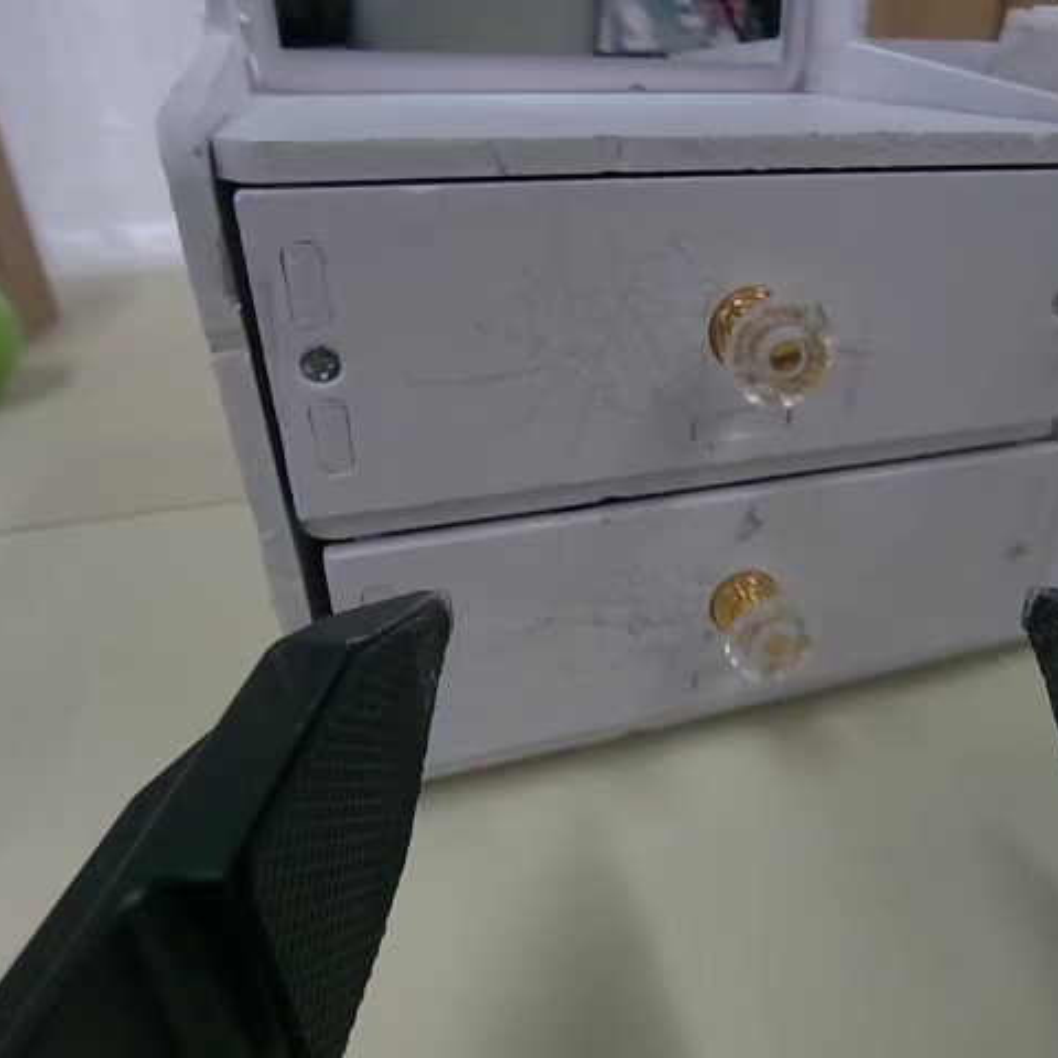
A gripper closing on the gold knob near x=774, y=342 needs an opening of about 2.0 centimetres.
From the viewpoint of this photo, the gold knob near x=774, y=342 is 13.7 centimetres away.
